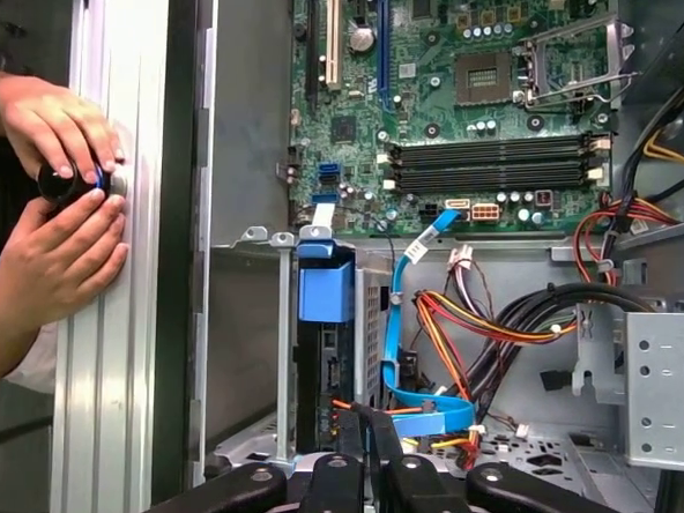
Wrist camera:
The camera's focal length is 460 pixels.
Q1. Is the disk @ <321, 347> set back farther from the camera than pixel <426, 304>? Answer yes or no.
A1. No

